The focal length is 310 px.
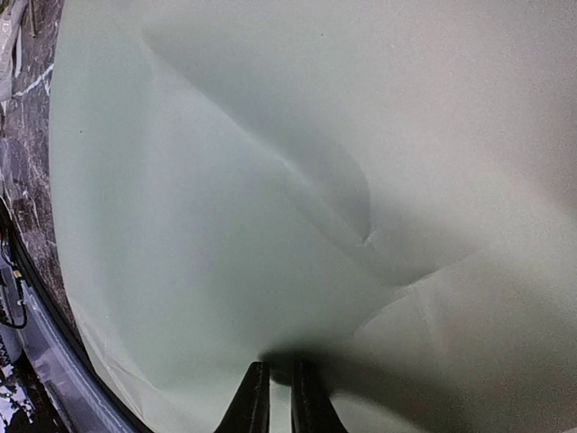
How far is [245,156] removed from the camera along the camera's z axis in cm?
8.2

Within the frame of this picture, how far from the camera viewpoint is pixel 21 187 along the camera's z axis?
27.3cm

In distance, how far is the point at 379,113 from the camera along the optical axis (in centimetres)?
6.4

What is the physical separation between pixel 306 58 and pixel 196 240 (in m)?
0.064

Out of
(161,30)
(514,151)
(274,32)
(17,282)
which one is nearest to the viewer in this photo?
(514,151)

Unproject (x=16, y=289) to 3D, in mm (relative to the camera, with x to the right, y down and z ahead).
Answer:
(-438, 120, 373)

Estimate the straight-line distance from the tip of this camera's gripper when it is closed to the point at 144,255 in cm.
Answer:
7.0

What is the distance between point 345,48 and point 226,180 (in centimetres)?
4.8

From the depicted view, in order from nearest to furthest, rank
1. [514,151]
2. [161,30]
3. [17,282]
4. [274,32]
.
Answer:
[514,151]
[274,32]
[161,30]
[17,282]

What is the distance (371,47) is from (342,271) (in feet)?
0.177

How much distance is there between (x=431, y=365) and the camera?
67mm

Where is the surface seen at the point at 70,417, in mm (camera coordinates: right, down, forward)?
(-391, 373, 398)

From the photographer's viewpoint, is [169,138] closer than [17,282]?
Yes

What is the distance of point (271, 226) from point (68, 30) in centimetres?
19.2

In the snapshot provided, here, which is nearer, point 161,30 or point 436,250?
point 436,250

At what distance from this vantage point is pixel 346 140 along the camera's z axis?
0.224 ft

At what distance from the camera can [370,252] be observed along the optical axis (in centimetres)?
7.0

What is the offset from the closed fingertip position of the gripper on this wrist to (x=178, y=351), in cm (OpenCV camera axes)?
(-4.4, 0.5, 2.4)

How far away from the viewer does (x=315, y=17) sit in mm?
66

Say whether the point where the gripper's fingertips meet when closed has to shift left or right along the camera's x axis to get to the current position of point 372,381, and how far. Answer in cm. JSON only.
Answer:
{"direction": "right", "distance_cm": 2.6}

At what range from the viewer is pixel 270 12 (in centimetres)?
7.2

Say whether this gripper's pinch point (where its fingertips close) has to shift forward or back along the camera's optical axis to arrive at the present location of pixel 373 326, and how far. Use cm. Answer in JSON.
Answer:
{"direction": "back", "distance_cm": 2.1}

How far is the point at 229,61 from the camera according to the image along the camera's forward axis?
0.266 ft

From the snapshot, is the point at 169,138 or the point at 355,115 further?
the point at 169,138

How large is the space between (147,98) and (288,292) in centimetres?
8.5

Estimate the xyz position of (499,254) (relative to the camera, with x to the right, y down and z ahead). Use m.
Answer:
(0.047, 0.008, 0.055)

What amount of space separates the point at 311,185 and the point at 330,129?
1.4cm
